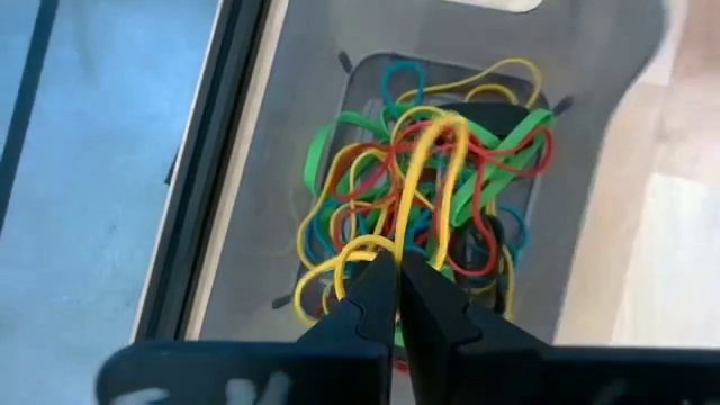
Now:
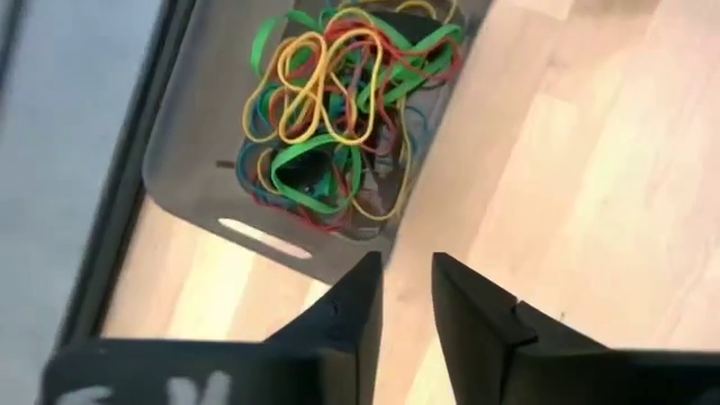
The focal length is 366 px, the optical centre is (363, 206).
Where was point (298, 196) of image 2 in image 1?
hidden
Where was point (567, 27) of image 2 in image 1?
[671, 95]
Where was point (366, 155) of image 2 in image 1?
[457, 276]
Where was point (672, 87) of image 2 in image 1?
out of view
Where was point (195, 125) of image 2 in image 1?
[239, 255]
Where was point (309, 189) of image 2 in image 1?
hidden
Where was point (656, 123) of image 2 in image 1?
out of view
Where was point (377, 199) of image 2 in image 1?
hidden
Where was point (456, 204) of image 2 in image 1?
[574, 319]
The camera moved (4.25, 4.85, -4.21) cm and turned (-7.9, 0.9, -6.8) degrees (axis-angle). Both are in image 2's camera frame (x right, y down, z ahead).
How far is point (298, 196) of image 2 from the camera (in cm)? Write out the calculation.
Same point in image 1: hidden, so can't triangulate
Depth by eye ≈ 23.2 cm
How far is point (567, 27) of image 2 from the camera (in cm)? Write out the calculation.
Same point in image 1: (671, 95)
Lens distortion: small
With the camera's turn undone = (671, 95) rotated by (7.9, -0.9, 6.8) degrees = (689, 78)
Disparity in x = 689 − 567 = 122 px
Pixels from centre = 689 − 363 = 326 px
Depth = (focal length × move right − pixels from centre × move ahead) / disparity = (366 × 4.25 − 326 × (-4.21)) / 122 = (1555.5 − (-1372.46)) / 122 = 2927.96 / 122 = 24.0 cm
